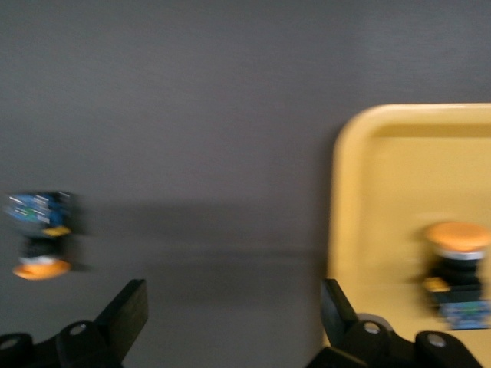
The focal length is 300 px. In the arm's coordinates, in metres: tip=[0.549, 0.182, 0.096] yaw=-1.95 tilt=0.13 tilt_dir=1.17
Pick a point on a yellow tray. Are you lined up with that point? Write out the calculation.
Yellow tray: pixel (411, 168)
Going straight down, the gripper lands at: (249, 237)
Error right in the picture ≈ 0.135 m
Error up in the picture ≈ 0.062 m
Picture right, in the arm's axes = (cos(yaw), sin(yaw)) = (cos(-1.95), sin(-1.95)) = (-0.370, -0.929)
Picture up, in the arm's axes = (-sin(yaw), cos(yaw)) = (0.929, -0.370)
Move = error right * picture right + error up * picture up = 0.135 * (-0.370, -0.929) + 0.062 * (0.929, -0.370) = (0.008, -0.148) m
New position = tip + move = (0.549, 0.182) + (0.008, -0.148) = (0.557, 0.034) m
Distance to move = sqrt(0.008^2 + (-0.148)^2) = 0.148 m
Lined up (within 0.02 m)? 0.148 >= 0.02, so no
